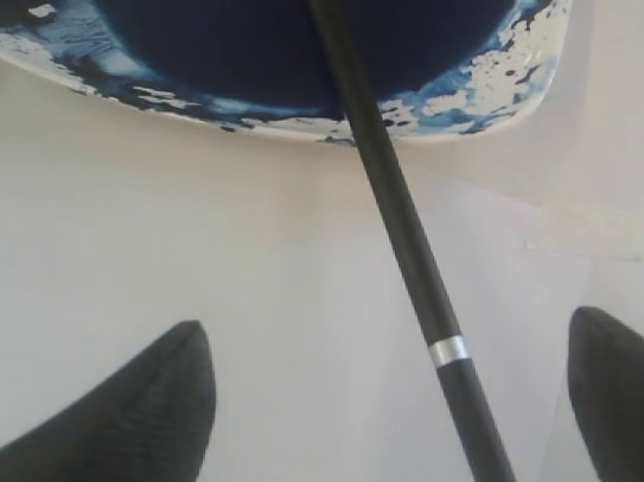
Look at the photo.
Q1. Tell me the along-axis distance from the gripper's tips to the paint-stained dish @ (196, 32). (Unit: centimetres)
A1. 15.1 centimetres

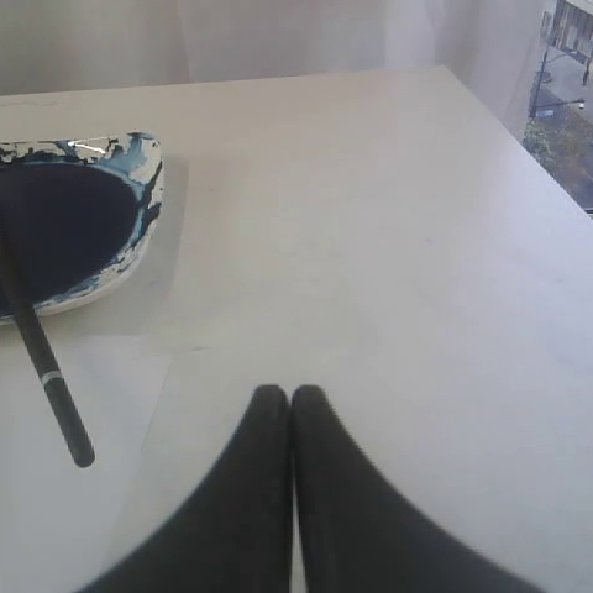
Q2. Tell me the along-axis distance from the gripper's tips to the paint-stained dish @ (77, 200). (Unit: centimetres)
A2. 36.7 centimetres

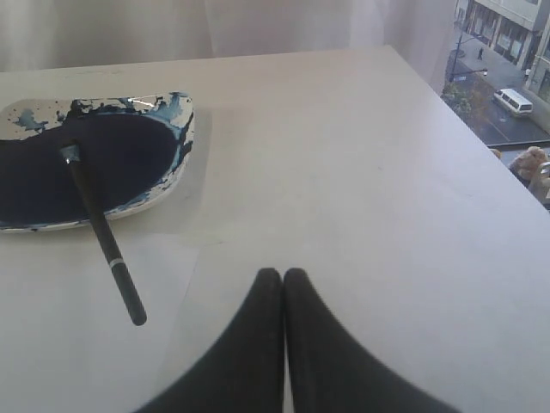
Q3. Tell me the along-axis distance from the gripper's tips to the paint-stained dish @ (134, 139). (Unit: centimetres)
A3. 36.7 centimetres

